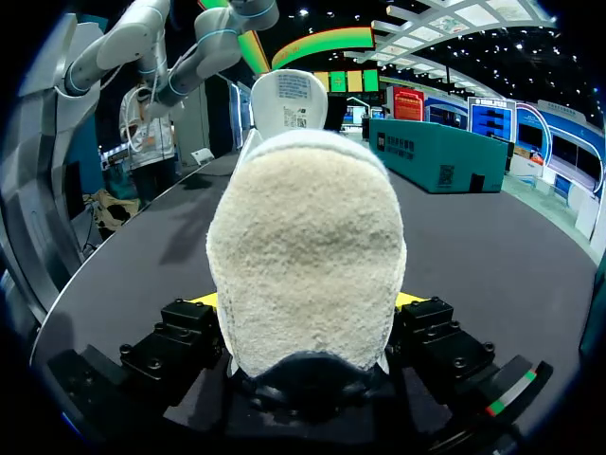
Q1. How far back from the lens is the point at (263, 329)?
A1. Somewhere near 52 millimeters.

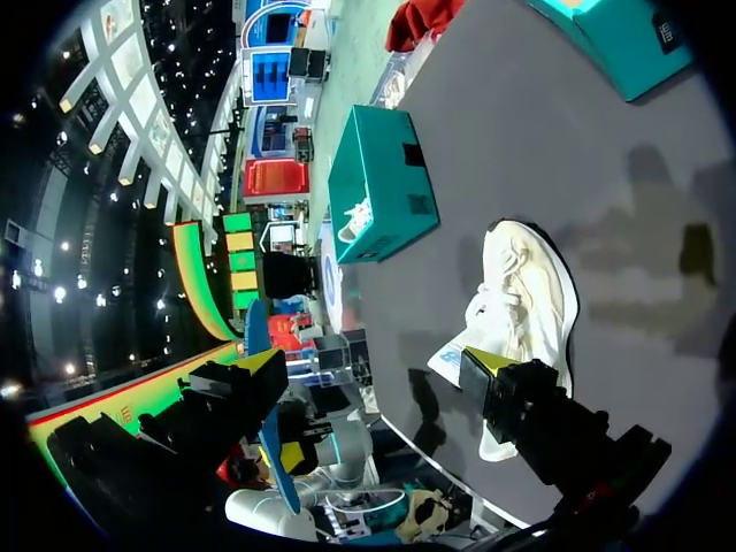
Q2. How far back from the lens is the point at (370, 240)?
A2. Somewhere near 528 millimeters.

